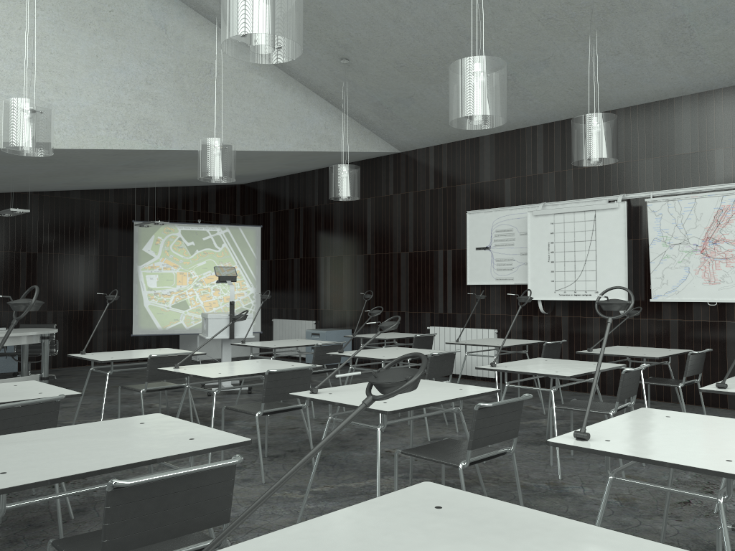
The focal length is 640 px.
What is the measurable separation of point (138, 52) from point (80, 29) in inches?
23.5

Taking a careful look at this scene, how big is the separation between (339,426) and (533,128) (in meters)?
7.35

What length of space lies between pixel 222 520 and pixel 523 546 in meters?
0.97

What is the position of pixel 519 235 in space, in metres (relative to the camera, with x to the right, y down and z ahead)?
(1.90, -0.50, 7.98)

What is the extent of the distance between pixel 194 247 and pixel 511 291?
5.16 metres

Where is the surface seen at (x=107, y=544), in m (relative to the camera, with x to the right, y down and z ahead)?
(-0.68, 0.71, 1.67)

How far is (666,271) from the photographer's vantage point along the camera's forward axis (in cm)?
669

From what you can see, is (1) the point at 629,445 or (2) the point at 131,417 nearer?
(1) the point at 629,445

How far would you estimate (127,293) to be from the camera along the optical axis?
10.5 metres

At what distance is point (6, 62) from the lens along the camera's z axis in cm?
566

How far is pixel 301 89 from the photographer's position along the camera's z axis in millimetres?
8117

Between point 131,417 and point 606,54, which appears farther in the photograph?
point 606,54

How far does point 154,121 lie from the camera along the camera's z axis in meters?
6.64

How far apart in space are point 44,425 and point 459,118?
9.81 ft

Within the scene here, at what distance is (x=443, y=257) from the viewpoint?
29.0ft

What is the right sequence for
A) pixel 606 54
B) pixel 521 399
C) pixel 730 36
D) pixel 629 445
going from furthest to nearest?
pixel 606 54 → pixel 730 36 → pixel 521 399 → pixel 629 445

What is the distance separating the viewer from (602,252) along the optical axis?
7043 mm

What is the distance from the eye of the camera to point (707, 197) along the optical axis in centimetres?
638

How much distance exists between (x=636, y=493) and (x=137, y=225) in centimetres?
741

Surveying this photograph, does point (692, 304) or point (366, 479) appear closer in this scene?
point (366, 479)

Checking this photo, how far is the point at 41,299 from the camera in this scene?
31.4 ft

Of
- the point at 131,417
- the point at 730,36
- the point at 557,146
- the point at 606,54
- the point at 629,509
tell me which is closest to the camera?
the point at 131,417

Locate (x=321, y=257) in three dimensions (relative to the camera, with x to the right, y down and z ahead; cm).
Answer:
(-77, -29, 1060)
